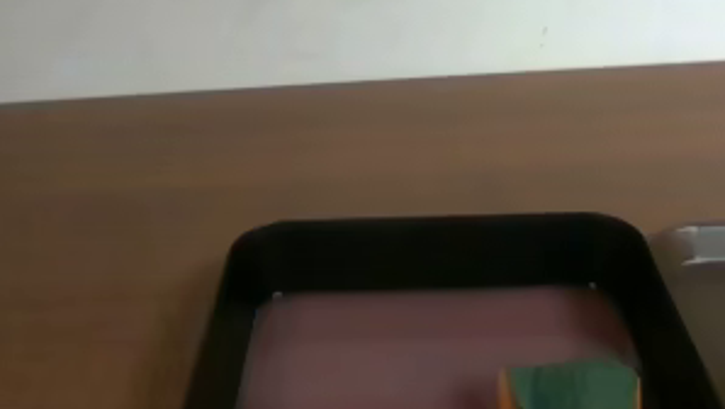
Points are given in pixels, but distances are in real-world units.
distance from the spot at pixel [156, 69] to the spot at pixel [431, 98] is roughly 21.7 cm
As far as I can tell, the spot at pixel [529, 378] is 30.1 cm from the camera.
The camera sees the spot at pixel [156, 69] at a depth of 62.1 cm.
Comparing the spot at pixel [181, 122] with the spot at pixel [461, 393], the nearer to the camera is the spot at pixel [461, 393].
The spot at pixel [461, 393] and the spot at pixel [641, 120] are 29.1 cm apart.
The extra depth of the spot at pixel [431, 98] over the spot at pixel [446, 249] is 21.0 cm.
The spot at pixel [641, 120] appears at a camera distance of 54.0 cm.
